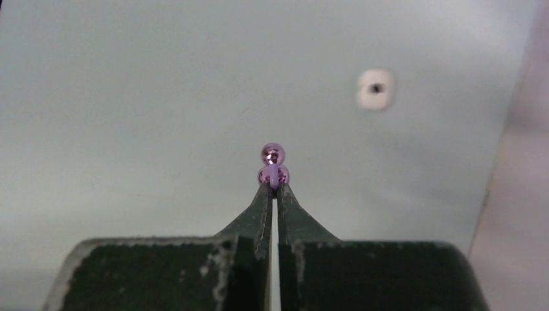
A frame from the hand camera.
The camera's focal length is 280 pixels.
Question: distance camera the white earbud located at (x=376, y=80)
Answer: ~0.364 metres

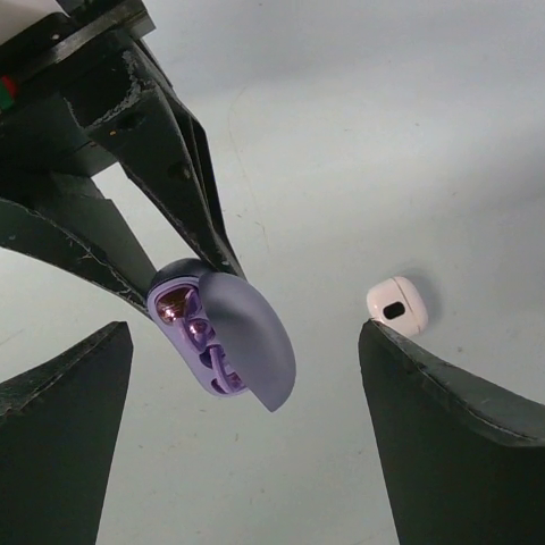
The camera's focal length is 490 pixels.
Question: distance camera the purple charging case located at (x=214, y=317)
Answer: ~0.169 metres

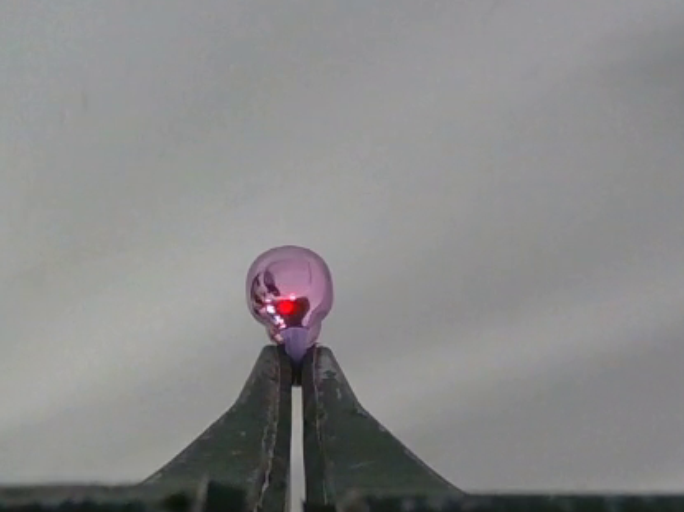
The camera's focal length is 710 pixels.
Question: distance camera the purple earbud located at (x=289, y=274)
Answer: ~0.143 metres

